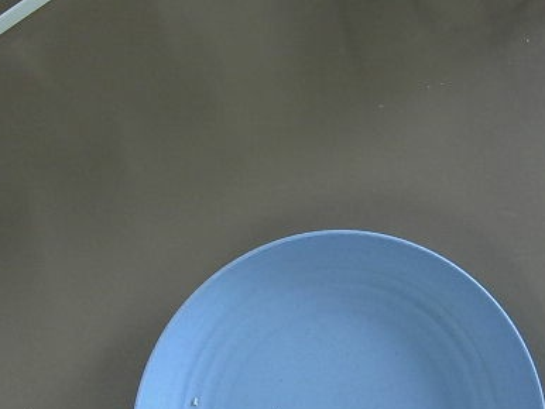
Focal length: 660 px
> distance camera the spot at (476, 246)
38.4 cm, roughly.
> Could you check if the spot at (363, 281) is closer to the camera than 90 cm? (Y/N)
Y
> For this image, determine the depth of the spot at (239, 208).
Maybe 39.8 cm.
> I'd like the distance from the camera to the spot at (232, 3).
41.1 cm.
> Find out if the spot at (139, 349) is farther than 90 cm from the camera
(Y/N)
N
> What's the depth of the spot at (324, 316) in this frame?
Depth: 38.3 cm.
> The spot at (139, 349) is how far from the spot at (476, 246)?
Around 20.8 cm, point to point.
